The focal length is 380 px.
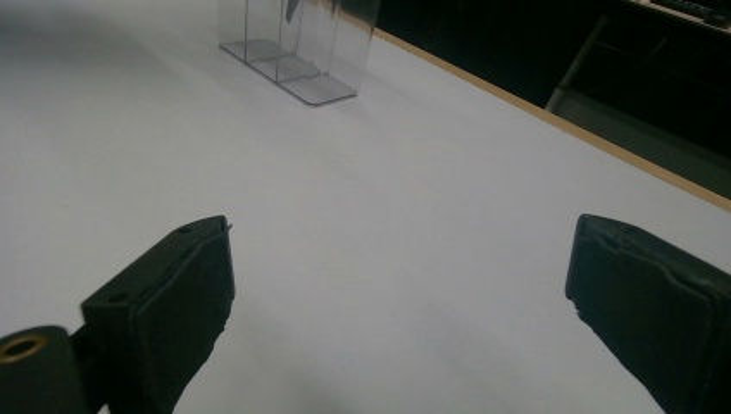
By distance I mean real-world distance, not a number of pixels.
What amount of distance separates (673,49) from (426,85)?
1.433 m

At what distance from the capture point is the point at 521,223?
24.1cm

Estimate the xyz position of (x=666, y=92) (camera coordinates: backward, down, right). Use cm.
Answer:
(-137.9, -42.4, 111.8)

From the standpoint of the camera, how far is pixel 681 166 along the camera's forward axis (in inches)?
53.96

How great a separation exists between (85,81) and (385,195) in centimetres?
21.1

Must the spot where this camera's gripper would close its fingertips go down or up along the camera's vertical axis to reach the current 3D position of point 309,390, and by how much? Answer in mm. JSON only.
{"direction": "down", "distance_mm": 59}

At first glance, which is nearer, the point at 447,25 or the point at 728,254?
the point at 728,254

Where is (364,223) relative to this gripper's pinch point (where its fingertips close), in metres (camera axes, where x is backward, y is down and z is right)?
(-0.094, 0.003, -0.009)

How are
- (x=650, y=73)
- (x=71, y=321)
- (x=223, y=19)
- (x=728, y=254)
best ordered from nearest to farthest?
(x=71, y=321) < (x=728, y=254) < (x=223, y=19) < (x=650, y=73)

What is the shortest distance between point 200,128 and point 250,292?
12.9 cm

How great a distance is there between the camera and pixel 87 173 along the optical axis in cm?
18.5

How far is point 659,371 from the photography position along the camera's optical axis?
67 mm

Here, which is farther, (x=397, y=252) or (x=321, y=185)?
(x=321, y=185)

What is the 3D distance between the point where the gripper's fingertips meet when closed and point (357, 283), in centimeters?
6.9

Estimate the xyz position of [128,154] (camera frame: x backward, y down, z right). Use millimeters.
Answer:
(-203, -28, -129)

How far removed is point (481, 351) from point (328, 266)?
0.254ft

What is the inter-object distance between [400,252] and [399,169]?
0.076m

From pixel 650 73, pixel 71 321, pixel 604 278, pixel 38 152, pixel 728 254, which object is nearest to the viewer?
pixel 604 278

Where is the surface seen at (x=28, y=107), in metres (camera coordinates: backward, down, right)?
(-0.211, -0.056, -0.191)

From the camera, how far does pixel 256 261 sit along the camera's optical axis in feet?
0.556

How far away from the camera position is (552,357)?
0.548 ft

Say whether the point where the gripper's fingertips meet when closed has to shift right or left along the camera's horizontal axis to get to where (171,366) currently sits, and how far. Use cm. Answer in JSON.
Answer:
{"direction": "left", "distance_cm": 4.3}

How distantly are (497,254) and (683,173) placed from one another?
1.606m

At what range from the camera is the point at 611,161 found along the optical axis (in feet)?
1.144

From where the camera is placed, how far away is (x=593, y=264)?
8.2 centimetres

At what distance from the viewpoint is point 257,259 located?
0.558 ft

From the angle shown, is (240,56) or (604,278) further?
(240,56)
